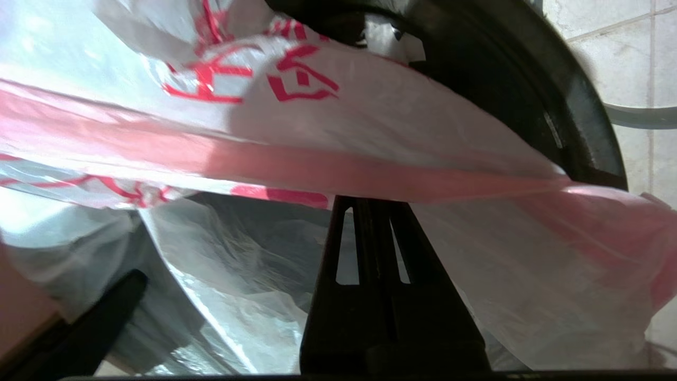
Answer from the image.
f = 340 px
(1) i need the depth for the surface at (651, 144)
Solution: 320 mm
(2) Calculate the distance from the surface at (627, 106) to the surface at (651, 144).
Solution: 49 mm
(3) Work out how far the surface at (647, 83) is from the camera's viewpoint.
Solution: 294 mm
